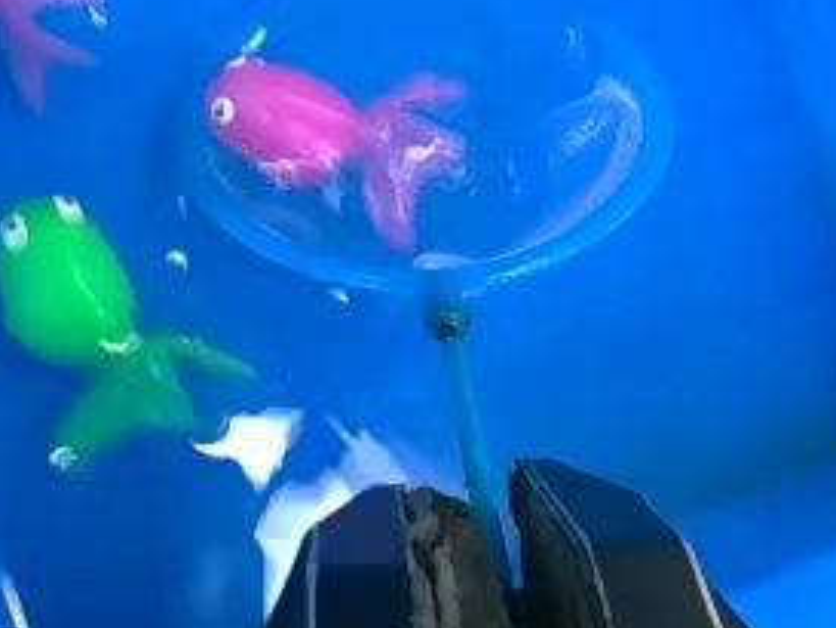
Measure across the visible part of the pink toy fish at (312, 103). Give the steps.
Real size ≈ 3.7 cm
Endpoints: (234, 60), (446, 177)
Apparent size = √((446 − 234)² + (177 − 60)²) = 242 px
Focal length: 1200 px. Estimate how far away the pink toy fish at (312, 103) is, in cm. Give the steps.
Distance = focal length × real size ÷ apparent size = 1200 × 3.7 ÷ 242 = 18.3 cm
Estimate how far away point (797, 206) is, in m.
0.213
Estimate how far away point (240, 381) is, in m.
0.173
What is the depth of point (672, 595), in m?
0.071
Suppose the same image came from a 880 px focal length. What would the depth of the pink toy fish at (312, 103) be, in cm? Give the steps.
Distance = focal length × real size ÷ apparent size = 880 × 3.7 ÷ 242 = 13.5 cm
